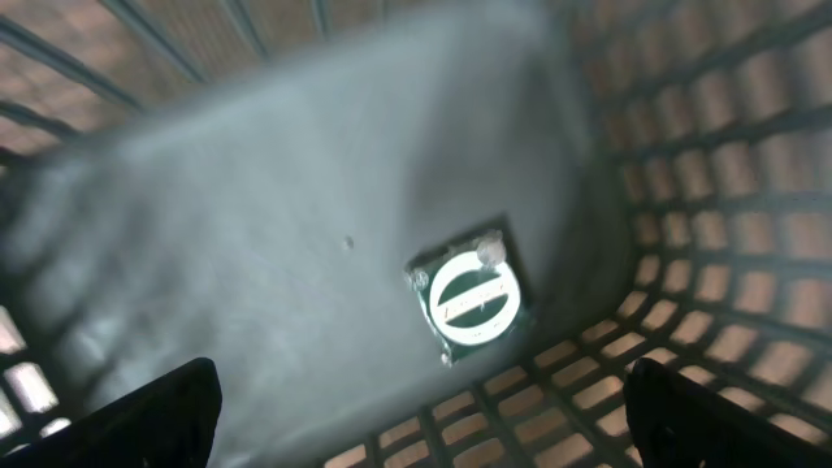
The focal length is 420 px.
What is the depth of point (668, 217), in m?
0.25
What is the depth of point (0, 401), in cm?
20.6
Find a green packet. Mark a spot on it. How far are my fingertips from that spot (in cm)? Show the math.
Where the fingertips would meet: pixel (415, 384), depth ≈ 9.5 cm
Green packet: pixel (460, 277), depth ≈ 27.0 cm
Ahead = object depth - fingertip depth = 27.0 - 9.5 = 17.5 cm
Right of the fingertips ≈ 2.7 cm
Down from the fingertips ≈ -0.6 cm
Total distance = √(ahead² + right² + down²) = √(17.5² + 2.7² + (-0.6)²) = 17.7 cm
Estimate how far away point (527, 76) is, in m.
0.27
